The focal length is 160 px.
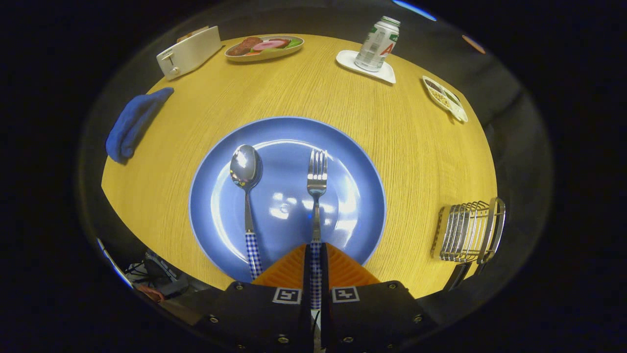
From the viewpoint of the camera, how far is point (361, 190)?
0.567 feet

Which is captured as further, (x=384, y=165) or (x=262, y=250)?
(x=384, y=165)

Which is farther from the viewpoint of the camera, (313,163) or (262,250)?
(313,163)

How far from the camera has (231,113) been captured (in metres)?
0.191

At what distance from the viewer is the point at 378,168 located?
7.75 inches

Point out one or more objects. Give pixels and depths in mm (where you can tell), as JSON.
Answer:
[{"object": "wire cutlery holder", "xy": [470, 233]}, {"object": "small divided snack dish", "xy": [445, 98]}, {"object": "fork", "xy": [316, 196], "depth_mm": 168}, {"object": "white coaster", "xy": [385, 75], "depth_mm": 255}, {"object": "spoon", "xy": [247, 196], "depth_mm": 156}, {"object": "white toaster", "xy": [188, 51]}]

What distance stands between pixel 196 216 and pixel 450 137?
45.6 cm

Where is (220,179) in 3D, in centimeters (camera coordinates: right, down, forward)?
(-10.6, -0.4, 15.3)

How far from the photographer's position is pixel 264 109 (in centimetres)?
19.9

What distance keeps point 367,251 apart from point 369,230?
0.026 meters

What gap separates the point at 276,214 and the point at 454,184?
0.978 ft

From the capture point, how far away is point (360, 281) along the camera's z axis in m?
0.078

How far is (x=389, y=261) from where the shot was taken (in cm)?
16.9

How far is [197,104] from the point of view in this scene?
18.8 cm

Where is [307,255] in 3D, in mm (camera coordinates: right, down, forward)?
(-8, 66, 117)

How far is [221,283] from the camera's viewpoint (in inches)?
5.07

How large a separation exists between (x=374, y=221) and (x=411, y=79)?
440mm

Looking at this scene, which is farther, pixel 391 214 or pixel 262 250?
pixel 391 214
